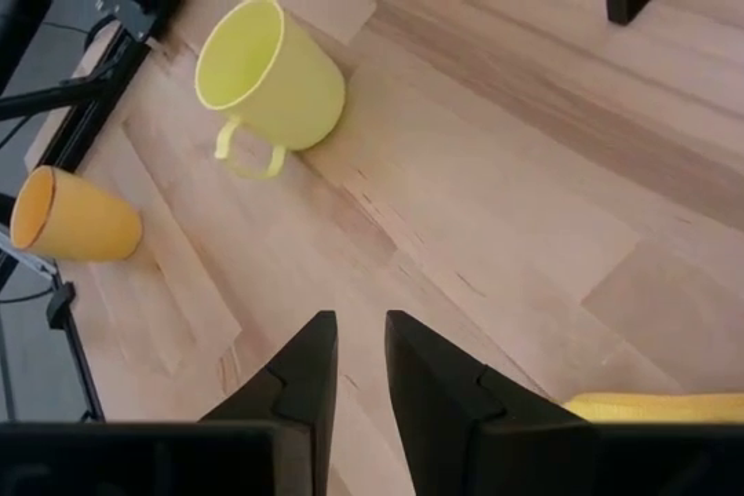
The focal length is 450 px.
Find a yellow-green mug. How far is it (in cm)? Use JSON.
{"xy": [267, 76], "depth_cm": 29.5}
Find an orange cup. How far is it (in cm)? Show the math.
Location: (75, 222)
Edges: (66, 258), (90, 184)
Size in pixels = √((90 − 66)² + (258 − 184)²) = 78 px
True size ≈ 7.8 cm
Depth = focal length × true size ÷ size in pixels = 450 × 7.8 ÷ 78 = 45.0 cm
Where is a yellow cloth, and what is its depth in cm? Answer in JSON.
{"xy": [601, 407], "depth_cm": 21.2}
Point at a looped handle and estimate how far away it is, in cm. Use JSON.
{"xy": [225, 137], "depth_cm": 32.0}
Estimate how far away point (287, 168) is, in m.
0.389
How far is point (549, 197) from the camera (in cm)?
26.1
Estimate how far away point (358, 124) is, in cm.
35.5
